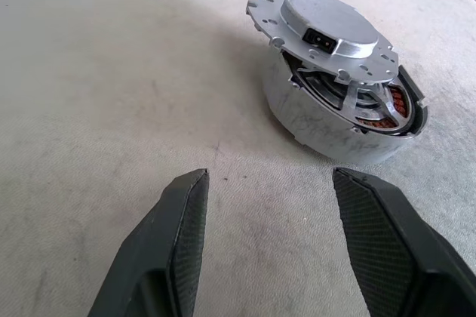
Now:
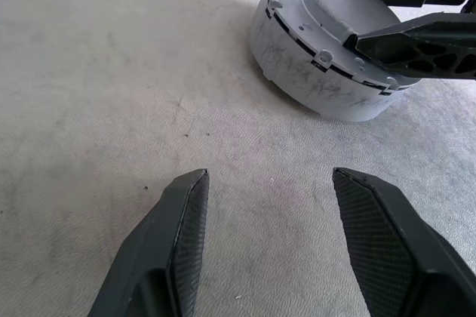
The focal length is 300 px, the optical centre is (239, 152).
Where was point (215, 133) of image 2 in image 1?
[251, 175]
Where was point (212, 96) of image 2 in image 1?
[246, 138]
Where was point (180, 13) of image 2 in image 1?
[213, 57]
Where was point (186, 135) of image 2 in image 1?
[226, 178]
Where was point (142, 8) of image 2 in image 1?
[179, 55]
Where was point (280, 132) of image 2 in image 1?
[310, 171]
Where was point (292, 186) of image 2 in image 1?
[323, 224]
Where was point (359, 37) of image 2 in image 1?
moved
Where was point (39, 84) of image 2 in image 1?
[97, 135]
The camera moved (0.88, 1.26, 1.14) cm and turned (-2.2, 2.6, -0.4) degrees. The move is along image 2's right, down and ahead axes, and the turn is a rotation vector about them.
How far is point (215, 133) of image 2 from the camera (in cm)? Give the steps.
In image 1: (251, 175)
Lens distortion: small
Corrected for the turn = (251, 175) rotated by (2.2, -2.6, 0.4) degrees = (237, 163)
Shift in y = 163 − 133 = 30 px
Pixels from centre = 163 − 152 = 11 px
Depth = (focal length × move down − pixels from centre × move ahead) ÷ shift = (300 × 1.26 − 11 × 1.14) ÷ 30 = (378 − 12.54) ÷ 30 = 365.46 ÷ 30 = 12.2 cm
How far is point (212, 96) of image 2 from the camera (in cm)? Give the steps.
In image 1: (246, 138)
Lens distortion: small
Corrected for the turn = (246, 138) rotated by (2.2, -2.6, 0.4) degrees = (233, 126)
Shift in y = 126 − 96 = 30 px
Pixels from centre = 126 − 152 = -26 px
Depth = (focal length × move down − pixels from centre × move ahead) ÷ shift = (300 × 1.26 − (-26) × 1.14) ÷ 30 = (378 − (-29.64)) ÷ 30 = 407.64 ÷ 30 = 13.6 cm
